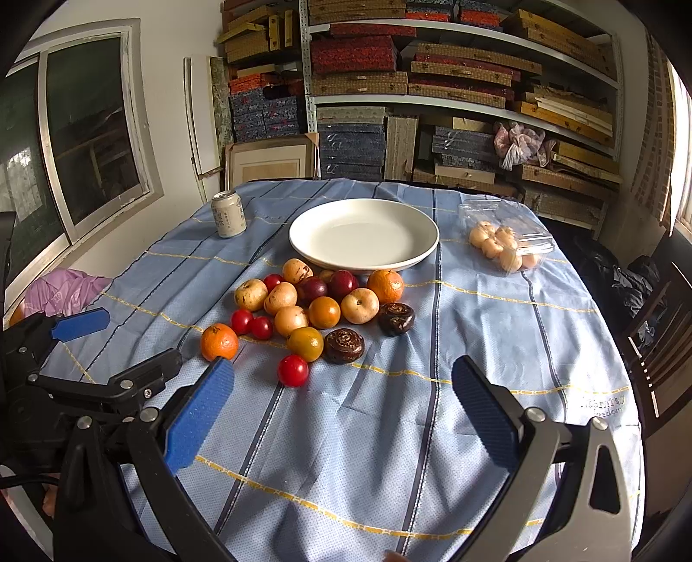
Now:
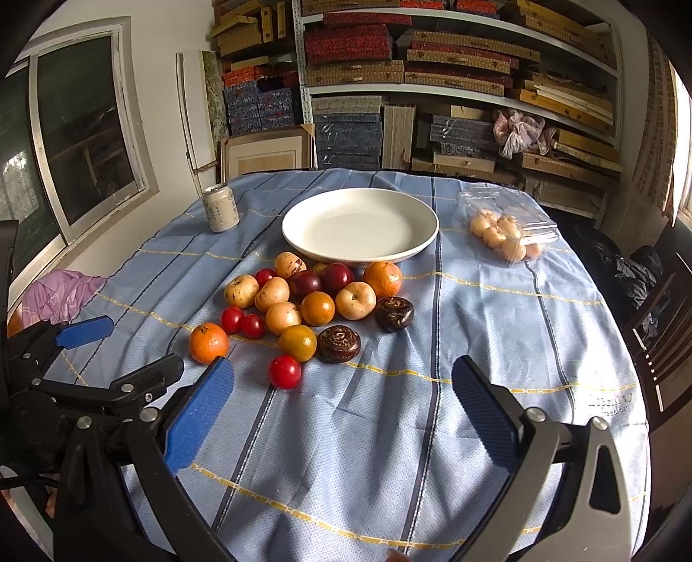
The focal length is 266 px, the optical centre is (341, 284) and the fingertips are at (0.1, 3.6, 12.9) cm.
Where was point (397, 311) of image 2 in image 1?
[399, 316]
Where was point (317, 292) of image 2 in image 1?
[324, 297]
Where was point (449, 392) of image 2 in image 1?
[448, 391]
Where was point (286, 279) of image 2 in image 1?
[294, 284]
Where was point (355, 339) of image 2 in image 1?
[360, 341]
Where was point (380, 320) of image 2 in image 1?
[382, 324]
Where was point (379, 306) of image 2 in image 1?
[382, 311]
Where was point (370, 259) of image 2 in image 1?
[374, 267]
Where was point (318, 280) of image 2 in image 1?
[324, 286]
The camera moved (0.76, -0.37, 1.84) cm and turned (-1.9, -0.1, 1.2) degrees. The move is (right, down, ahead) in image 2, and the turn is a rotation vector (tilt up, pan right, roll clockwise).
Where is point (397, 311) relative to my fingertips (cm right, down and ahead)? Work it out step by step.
Same point in image 1: (399, 316)
Lens distortion: small
Without the rotation = (399, 316) rotated by (1.9, 0.1, -1.2) degrees = (400, 306)
Disparity in y = 306 - 311 = -5 px, too small to triangulate
Depth ≈ 28.0 cm
Right of the camera = (x - centre x) * depth / focal length = (397 - 341) * 28.0 / 266 = 5.9 cm
Down from the camera = (y - centre y) * depth / focal length = (311 - 284) * 28.0 / 266 = 2.8 cm
Offset = (right, down, depth) - fingertips = (5.9, 2.8, 28.0) - (0.1, 3.6, 12.9) = (5.8, -0.8, 15.1) cm
Between the fingers? no
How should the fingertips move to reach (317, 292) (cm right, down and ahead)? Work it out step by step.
Same point in image 1: (324, 297)
Lens distortion: small
Without the rotation = (324, 297) rotated by (1.9, 0.1, -1.2) degrees = (325, 289)
Disparity in x = 325 - 317 = 8 px, too small to triangulate
Depth ≈ 29.3 cm
Right of the camera = (x - centre x) * depth / focal length = (317 - 341) * 29.3 / 266 = -2.6 cm
Down from the camera = (y - centre y) * depth / focal length = (292 - 284) * 29.3 / 266 = 0.9 cm
Offset = (right, down, depth) - fingertips = (-2.6, 0.9, 29.3) - (0.1, 3.6, 12.9) = (-2.7, -2.7, 16.4) cm
Between the fingers? no
